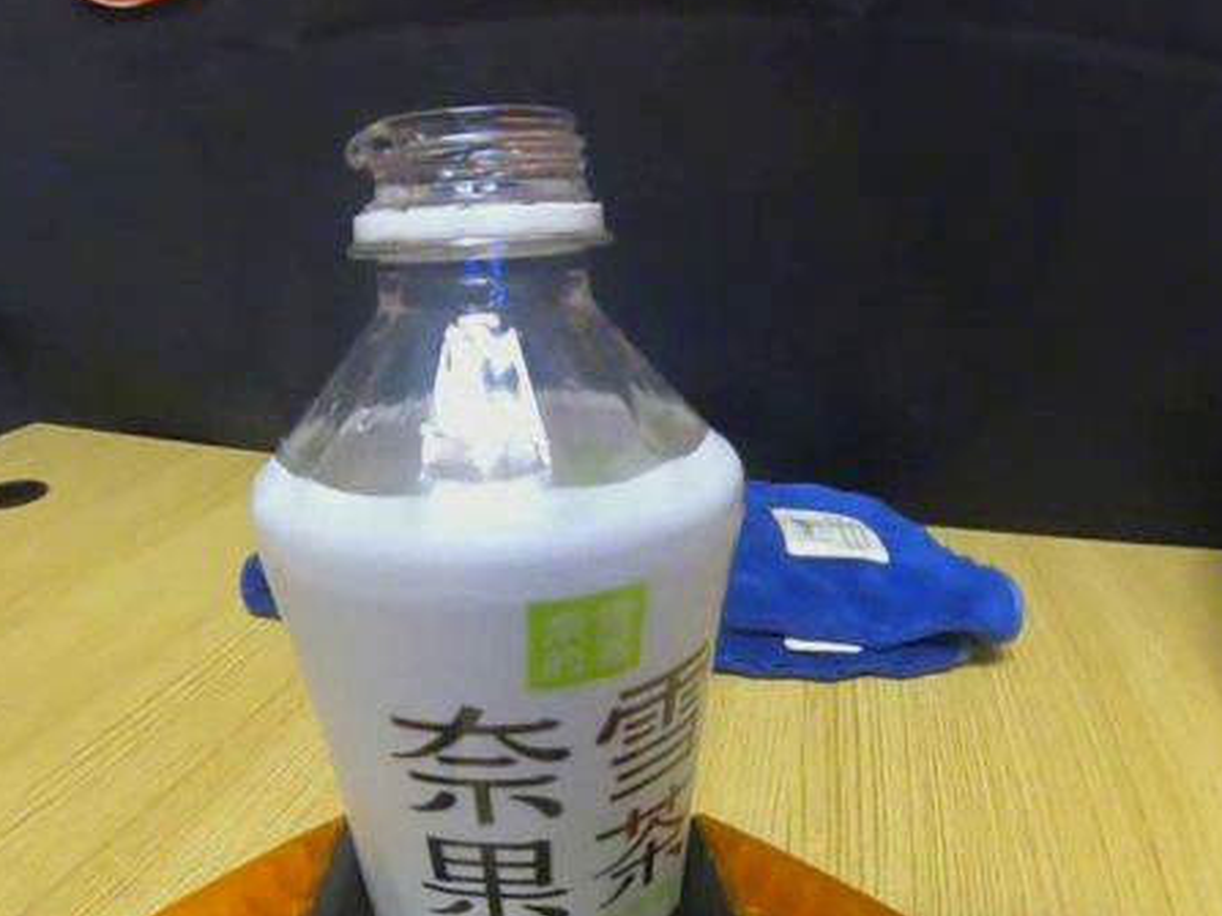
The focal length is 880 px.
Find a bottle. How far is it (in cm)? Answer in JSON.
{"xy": [501, 482], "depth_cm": 8.4}
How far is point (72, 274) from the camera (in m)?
0.602
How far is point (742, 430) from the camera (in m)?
0.449
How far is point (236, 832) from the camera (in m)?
0.247
